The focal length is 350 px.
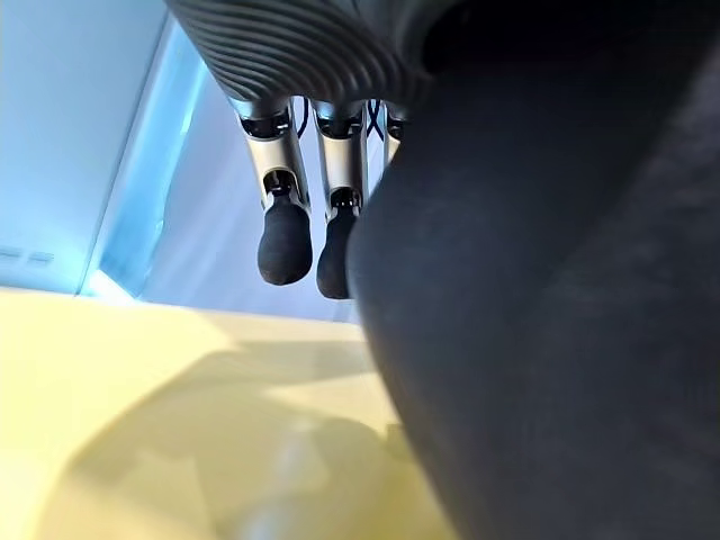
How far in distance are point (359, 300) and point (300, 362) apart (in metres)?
0.10

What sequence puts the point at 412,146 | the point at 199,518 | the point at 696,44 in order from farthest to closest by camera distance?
the point at 199,518, the point at 412,146, the point at 696,44

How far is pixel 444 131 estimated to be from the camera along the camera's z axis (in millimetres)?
61

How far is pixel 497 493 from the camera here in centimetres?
6.0

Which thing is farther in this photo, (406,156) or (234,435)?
(234,435)

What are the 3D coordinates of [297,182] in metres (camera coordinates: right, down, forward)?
(-0.028, -0.042, 0.139)

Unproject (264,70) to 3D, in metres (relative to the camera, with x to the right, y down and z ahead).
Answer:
(-0.023, -0.048, 0.077)

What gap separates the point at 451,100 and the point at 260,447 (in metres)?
0.11

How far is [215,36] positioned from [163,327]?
0.396ft

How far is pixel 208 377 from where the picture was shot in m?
0.14

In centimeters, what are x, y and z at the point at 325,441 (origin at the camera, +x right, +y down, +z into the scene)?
(-1.5, 5.4, 12.6)

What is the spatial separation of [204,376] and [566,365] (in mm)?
127

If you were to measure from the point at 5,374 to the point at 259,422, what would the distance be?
0.08 meters

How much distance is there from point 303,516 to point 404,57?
0.11 m

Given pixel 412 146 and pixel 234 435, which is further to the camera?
pixel 234 435

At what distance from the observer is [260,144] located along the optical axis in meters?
0.12

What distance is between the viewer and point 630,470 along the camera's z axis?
4.5cm

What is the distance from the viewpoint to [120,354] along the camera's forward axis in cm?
13.2

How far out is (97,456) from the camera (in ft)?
0.31

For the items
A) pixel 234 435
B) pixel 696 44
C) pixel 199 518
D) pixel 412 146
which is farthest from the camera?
pixel 234 435

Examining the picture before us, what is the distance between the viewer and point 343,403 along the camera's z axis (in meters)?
0.15

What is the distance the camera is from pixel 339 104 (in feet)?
0.29

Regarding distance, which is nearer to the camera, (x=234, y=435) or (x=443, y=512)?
(x=443, y=512)
